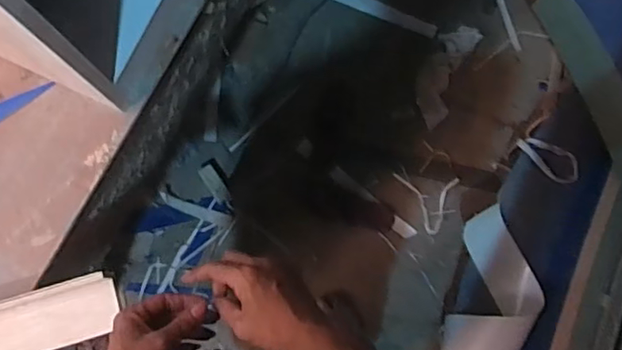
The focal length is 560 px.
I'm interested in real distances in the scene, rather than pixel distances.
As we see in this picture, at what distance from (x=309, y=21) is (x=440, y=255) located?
2.403ft

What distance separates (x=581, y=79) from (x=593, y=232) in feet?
1.172

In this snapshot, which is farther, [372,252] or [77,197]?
[372,252]

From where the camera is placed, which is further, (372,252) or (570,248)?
(372,252)

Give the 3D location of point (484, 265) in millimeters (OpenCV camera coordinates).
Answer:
(419, 219, 1364)

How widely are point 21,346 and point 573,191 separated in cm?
122.8

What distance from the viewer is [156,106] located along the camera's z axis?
875 millimetres

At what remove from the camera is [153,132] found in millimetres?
912

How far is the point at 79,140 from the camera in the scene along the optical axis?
72.1cm

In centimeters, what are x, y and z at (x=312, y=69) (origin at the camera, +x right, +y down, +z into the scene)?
(0.5, -29.3, 155.7)

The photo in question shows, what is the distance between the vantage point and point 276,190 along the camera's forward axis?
5.017 feet

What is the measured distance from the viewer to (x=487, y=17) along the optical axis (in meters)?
1.566

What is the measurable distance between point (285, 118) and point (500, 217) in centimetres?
61.6

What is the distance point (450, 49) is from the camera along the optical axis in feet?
5.139

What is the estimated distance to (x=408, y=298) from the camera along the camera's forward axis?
147.1 centimetres

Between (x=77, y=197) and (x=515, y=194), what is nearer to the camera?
(x=77, y=197)

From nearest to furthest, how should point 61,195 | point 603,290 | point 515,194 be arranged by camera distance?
point 61,195, point 603,290, point 515,194

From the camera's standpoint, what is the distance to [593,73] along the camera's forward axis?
1268 mm

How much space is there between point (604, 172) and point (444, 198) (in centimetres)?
38.8

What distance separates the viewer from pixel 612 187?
1.283 meters

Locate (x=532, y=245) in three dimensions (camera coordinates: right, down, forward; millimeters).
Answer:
(531, 169, 1349)

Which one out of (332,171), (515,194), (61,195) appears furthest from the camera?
(332,171)

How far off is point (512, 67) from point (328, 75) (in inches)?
20.16
